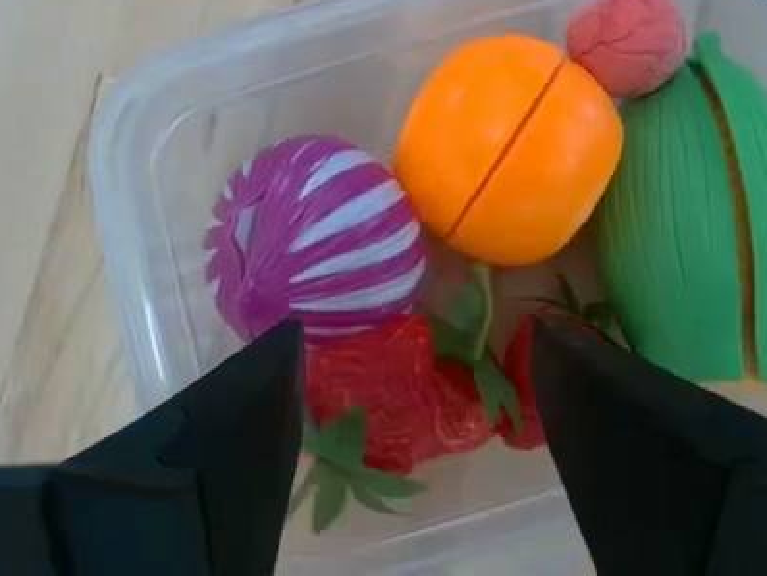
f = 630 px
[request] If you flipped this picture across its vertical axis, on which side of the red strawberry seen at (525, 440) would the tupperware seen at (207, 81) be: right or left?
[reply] right
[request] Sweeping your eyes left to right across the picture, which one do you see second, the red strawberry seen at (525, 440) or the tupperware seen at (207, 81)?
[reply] the red strawberry
